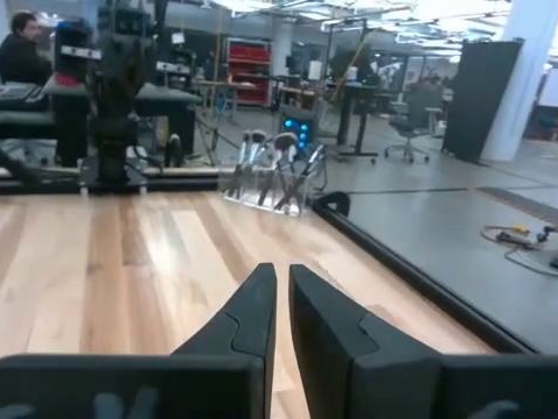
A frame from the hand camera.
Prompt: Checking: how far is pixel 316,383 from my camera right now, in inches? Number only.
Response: 3.1

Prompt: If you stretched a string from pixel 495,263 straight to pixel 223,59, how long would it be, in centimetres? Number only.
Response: 352.2

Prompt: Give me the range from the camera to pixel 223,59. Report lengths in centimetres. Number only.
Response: 448.1

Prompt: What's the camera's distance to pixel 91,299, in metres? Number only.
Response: 0.391

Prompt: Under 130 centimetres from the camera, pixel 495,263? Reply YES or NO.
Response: NO.

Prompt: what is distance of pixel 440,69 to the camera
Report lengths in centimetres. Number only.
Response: 507.0

